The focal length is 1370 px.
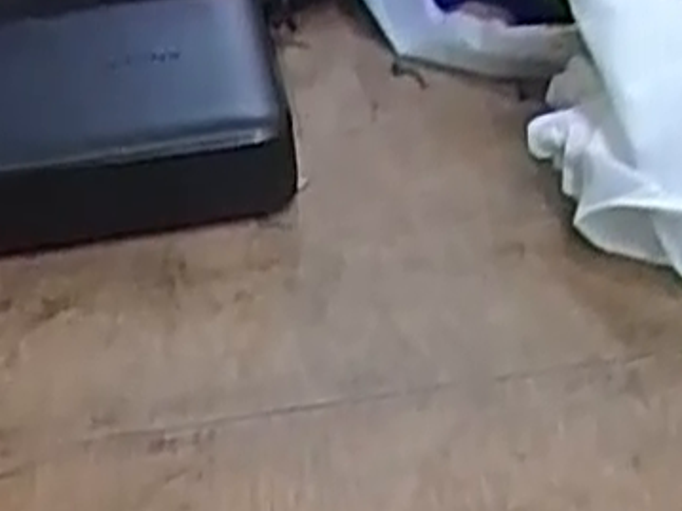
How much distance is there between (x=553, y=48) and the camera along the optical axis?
32.9 centimetres

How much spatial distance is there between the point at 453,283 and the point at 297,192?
1.89 inches

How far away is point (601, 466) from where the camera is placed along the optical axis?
24.7 cm

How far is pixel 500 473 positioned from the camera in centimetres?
25.0

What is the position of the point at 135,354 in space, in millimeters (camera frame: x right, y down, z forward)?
(-42, 20, 280)

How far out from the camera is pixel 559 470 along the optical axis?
24.7 cm

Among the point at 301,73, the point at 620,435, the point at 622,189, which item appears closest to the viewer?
the point at 620,435

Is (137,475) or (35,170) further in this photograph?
(35,170)

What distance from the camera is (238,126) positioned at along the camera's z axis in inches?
12.07

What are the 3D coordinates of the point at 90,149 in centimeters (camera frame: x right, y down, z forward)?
(-5.5, -2.3, 30.4)

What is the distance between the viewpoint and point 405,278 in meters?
0.296

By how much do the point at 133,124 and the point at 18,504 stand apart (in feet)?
0.314

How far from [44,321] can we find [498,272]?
0.098 metres

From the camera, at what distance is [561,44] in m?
0.327

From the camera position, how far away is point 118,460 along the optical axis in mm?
257

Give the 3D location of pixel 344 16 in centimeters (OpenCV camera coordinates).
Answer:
(0.1, -6.4, 37.5)

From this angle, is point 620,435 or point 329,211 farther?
point 329,211

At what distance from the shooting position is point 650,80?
277mm

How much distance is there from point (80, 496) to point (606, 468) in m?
0.096

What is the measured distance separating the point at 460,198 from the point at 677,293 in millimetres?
56

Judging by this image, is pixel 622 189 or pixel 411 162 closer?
pixel 622 189

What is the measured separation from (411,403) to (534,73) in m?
0.109

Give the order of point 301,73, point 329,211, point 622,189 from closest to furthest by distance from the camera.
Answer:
point 622,189, point 329,211, point 301,73
